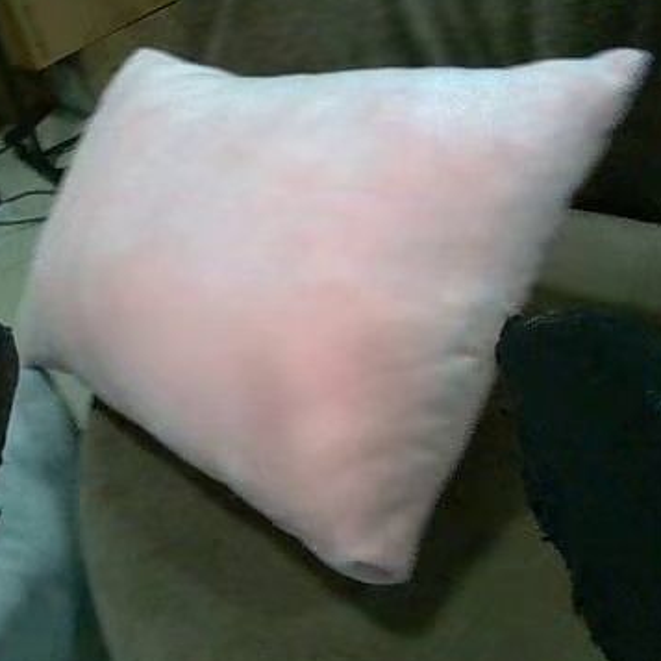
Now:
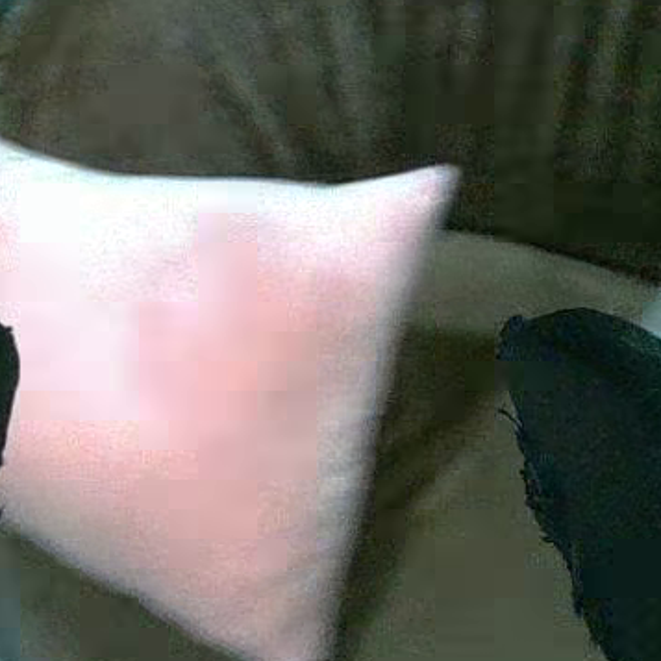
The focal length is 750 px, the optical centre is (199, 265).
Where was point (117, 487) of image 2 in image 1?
[213, 344]
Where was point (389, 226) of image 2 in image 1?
[565, 100]
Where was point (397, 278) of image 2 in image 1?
[566, 161]
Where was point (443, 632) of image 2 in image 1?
[568, 597]
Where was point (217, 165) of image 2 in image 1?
hidden
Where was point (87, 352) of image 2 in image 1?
[210, 211]
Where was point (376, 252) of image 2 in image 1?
[545, 130]
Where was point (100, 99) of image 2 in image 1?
[275, 21]
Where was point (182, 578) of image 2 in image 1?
[264, 446]
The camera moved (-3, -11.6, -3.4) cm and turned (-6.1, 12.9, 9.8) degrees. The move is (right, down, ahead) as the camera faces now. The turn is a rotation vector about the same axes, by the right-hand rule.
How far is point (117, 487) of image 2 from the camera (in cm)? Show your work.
Same point in image 1: (213, 344)
Lens distortion: small
Without the rotation = (213, 344) rotated by (6.1, -12.9, -9.8) degrees = (50, 276)
Shift in y = 276 - 487 = -211 px
Pixels from centre = 276 - 265 = 11 px
Depth = (focal length · move down - pixels from centre · move ahead) / shift = (750 · (-11.6) - 11 · (-3.4)) / (-211) = (-8700 - (-37.4)) / (-211) = -8662.6 / (-211) = 41.1 cm
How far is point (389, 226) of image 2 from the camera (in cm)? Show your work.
Same point in image 1: (565, 100)
Lens distortion: small
Without the rotation = (565, 100) rotated by (6.1, -12.9, -9.8) degrees = (345, -14)
Shift in y = -14 - 226 = -240 px
Pixels from centre = -14 - 265 = -279 px
Depth = (focal length · move down - pixels from centre · move ahead) / shift = (750 · (-11.6) - (-279) · (-3.4)) / (-240) = (-8700 - 948.6) / (-240) = -9648.6 / (-240) = 40.2 cm
